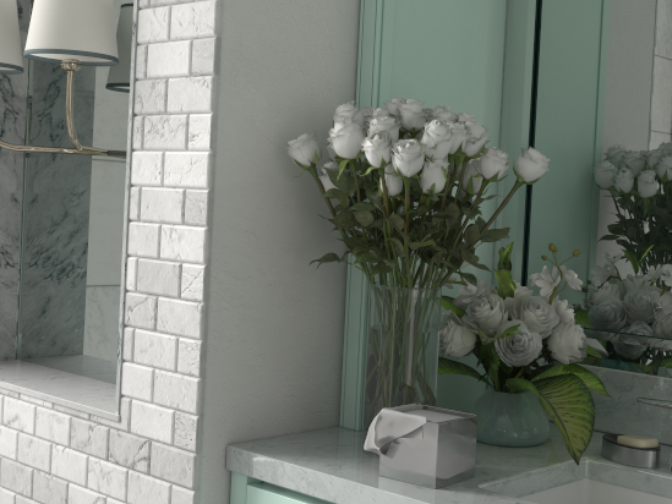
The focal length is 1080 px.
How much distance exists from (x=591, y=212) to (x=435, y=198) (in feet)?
1.99

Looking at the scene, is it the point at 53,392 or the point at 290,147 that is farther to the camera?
the point at 53,392

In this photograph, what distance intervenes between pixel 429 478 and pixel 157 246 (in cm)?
66

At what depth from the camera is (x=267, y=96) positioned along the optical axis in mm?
1995

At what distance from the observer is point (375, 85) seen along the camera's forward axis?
2119mm

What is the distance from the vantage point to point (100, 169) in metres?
2.46

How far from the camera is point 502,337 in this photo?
2001 mm

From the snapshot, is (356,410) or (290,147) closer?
(290,147)

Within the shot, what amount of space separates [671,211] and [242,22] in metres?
0.92

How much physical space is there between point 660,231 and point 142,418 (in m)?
1.08

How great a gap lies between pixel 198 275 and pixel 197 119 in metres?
0.28

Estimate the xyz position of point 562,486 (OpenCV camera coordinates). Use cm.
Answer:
(41, 42, 196)

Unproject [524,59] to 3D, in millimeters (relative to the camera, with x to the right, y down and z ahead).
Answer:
(417, -426, 2377)

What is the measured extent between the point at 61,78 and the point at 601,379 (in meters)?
1.42

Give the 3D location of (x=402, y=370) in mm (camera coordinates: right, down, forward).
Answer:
(117, 208, 1910)

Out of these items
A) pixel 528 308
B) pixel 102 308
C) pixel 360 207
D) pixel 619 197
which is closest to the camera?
pixel 360 207

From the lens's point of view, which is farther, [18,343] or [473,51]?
[18,343]

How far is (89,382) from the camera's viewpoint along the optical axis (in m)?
2.43

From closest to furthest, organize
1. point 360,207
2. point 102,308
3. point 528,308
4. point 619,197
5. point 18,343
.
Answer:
point 360,207 → point 528,308 → point 619,197 → point 102,308 → point 18,343

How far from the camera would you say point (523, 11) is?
7.81 feet

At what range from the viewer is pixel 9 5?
2369 millimetres

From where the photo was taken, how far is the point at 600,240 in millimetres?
2263

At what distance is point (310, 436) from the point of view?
2.09 m
